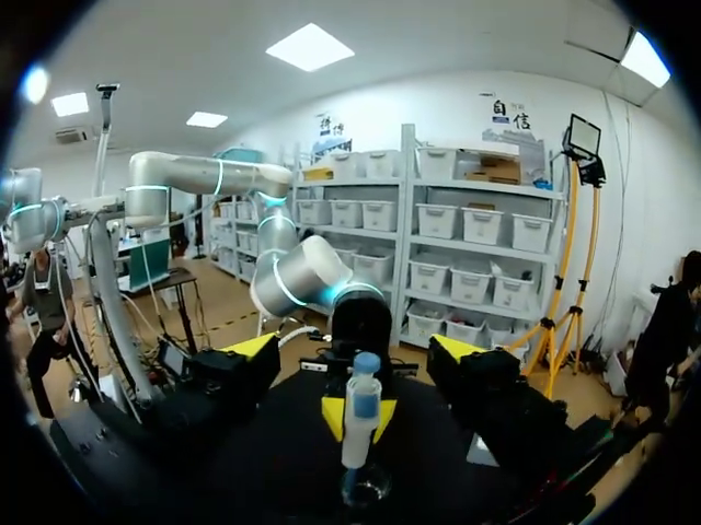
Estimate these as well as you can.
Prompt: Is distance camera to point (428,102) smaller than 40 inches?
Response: No.

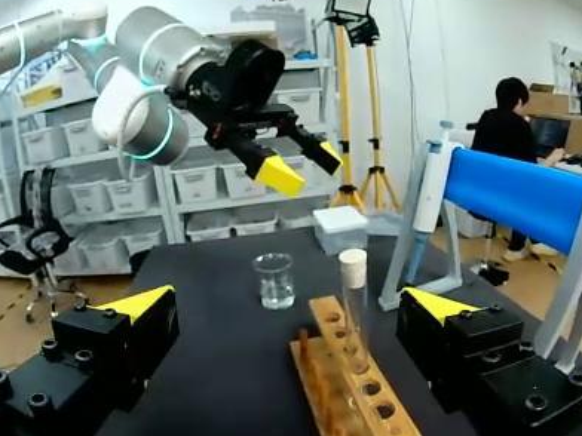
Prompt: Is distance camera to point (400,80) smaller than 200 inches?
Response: Yes.

